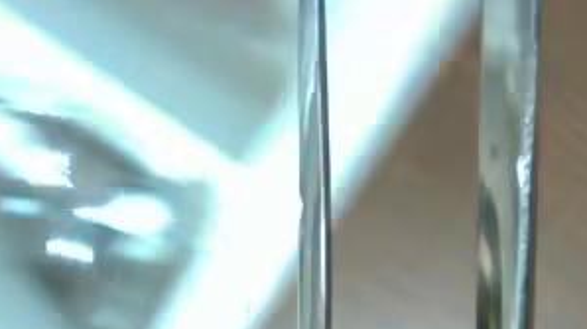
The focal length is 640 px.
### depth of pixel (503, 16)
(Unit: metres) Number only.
0.224

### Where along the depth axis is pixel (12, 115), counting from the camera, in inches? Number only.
9.9

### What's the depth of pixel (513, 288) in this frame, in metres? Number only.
0.234

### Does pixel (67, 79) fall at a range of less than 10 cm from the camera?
no

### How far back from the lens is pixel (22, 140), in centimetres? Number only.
25.2

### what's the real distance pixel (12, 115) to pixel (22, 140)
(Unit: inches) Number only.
0.4

